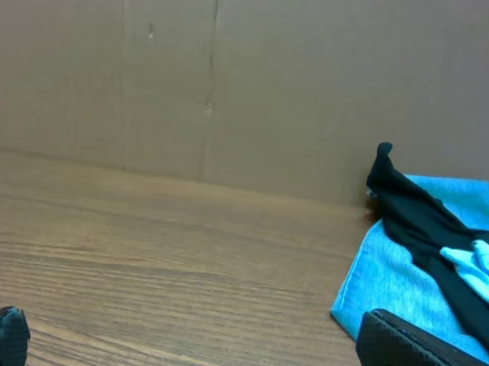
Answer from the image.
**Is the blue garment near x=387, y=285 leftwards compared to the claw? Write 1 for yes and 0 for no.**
0

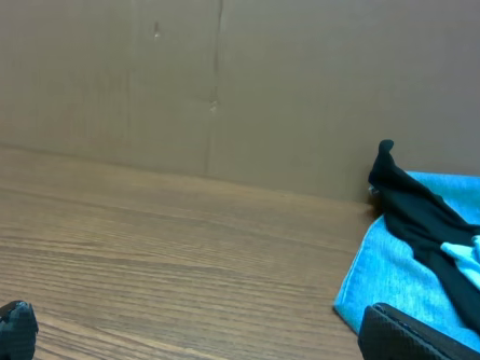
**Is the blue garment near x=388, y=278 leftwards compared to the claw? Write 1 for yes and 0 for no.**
0

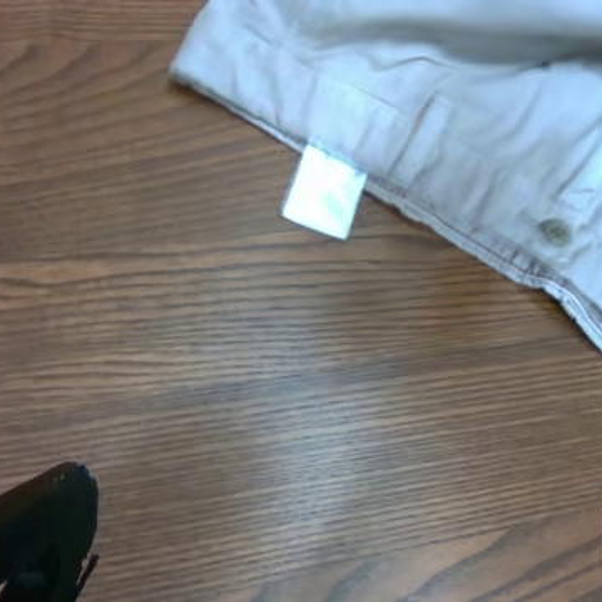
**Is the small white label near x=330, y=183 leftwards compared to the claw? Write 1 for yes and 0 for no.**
1

